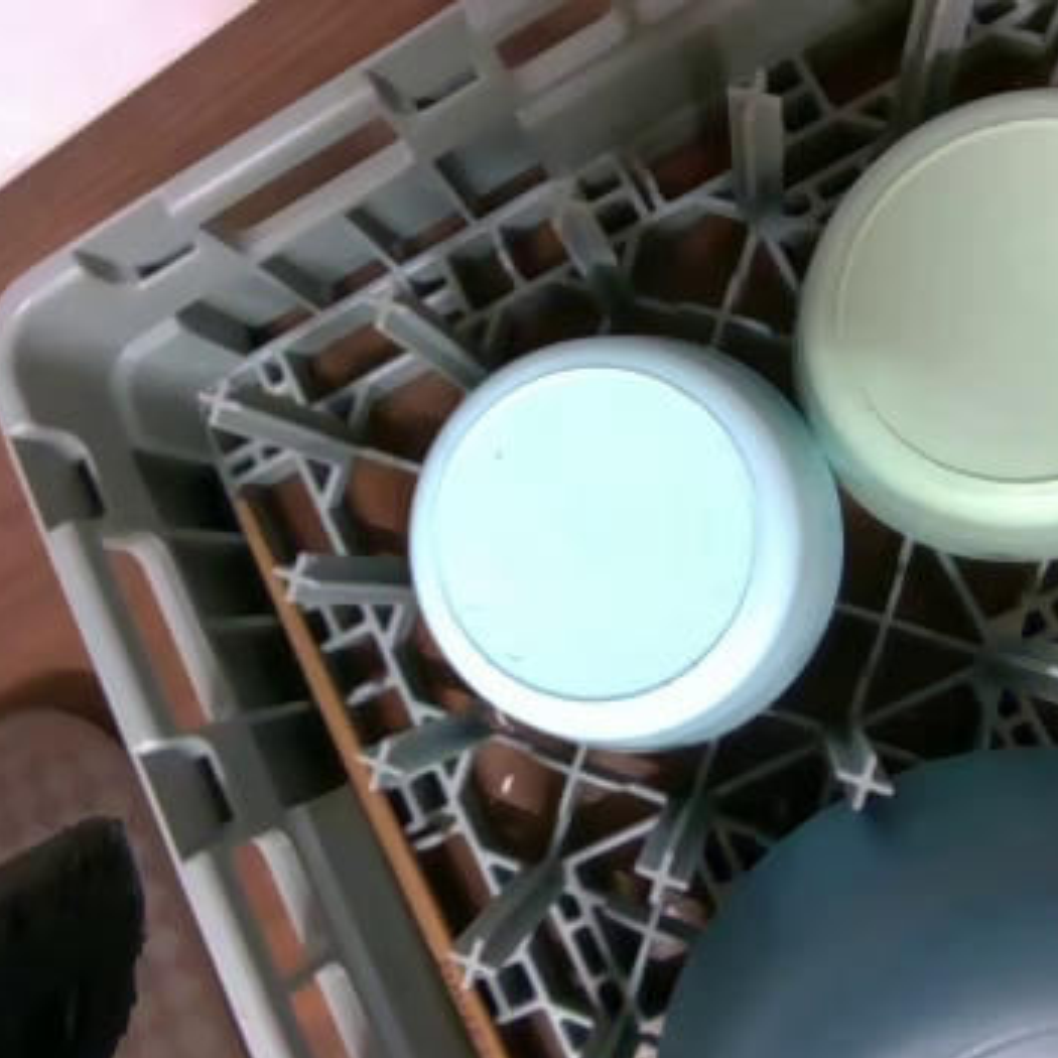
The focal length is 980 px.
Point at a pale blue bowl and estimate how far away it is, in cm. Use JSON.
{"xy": [612, 545], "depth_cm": 23.4}
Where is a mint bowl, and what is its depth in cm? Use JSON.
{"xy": [1035, 303], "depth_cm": 21.6}
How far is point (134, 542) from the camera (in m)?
0.286
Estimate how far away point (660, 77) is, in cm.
29.3
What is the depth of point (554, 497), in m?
0.237
